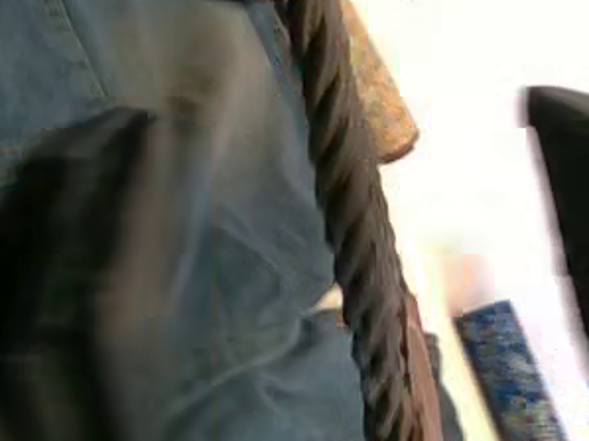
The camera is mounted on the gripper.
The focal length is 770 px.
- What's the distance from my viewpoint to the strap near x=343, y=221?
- 4.1 in from the camera.
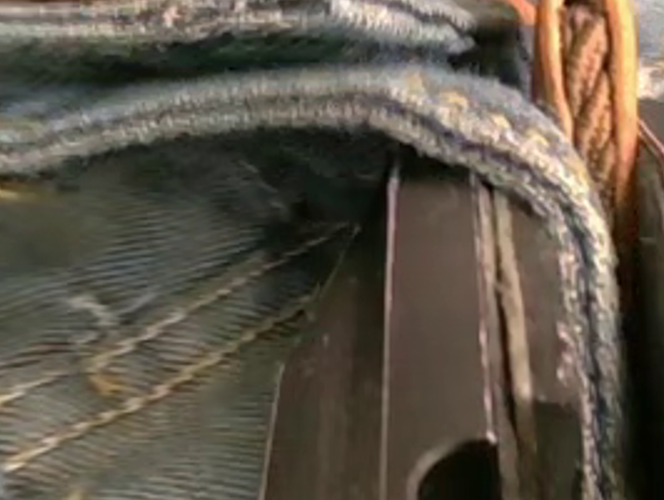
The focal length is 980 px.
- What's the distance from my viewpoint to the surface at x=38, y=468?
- 3.7 in from the camera.
